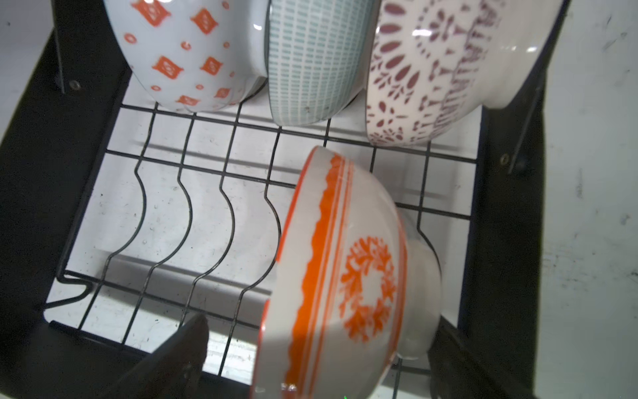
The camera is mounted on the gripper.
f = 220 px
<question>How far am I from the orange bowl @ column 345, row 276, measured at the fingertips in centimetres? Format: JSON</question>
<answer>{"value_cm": 4.3}</answer>
